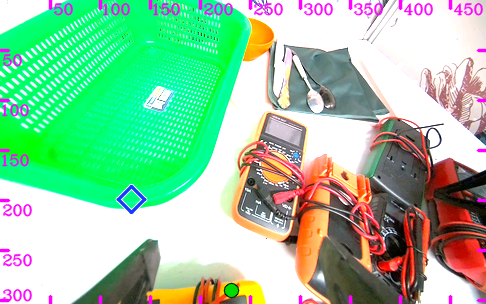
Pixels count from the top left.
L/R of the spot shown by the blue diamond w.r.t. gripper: left
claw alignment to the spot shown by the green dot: 0.8 cm left, then 8.9 cm down
